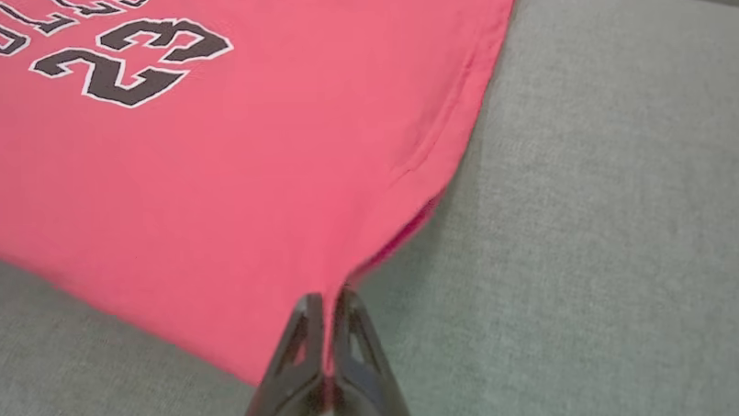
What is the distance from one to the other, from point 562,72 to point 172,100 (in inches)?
8.19

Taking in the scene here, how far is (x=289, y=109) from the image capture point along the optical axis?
9.19 inches

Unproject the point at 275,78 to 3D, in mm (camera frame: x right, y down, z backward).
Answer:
(-50, -69, -249)

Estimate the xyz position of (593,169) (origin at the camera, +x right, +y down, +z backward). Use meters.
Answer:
(0.104, -0.017, -0.227)

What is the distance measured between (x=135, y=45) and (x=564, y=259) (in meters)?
0.255

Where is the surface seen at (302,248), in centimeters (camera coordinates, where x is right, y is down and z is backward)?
(-2.7, 1.6, -18.3)

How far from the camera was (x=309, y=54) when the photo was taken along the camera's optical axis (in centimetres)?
26.1

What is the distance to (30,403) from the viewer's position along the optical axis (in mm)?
165

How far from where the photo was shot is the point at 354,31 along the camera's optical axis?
0.275 metres

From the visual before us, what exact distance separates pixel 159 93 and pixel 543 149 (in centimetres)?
19.6

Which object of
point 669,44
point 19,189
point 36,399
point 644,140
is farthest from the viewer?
point 669,44

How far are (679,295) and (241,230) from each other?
184 millimetres

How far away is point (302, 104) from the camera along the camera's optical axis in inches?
9.30

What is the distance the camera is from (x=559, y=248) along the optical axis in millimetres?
204

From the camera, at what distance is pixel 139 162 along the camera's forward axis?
20.8cm

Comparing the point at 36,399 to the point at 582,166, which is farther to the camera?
the point at 582,166

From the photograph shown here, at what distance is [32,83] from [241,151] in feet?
0.432

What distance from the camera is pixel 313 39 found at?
27.0cm

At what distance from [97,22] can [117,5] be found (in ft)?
0.069

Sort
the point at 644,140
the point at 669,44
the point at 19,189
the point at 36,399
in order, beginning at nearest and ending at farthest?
the point at 36,399
the point at 19,189
the point at 644,140
the point at 669,44

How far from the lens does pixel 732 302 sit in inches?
7.63

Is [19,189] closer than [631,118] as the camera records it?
Yes

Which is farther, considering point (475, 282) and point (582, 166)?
point (582, 166)
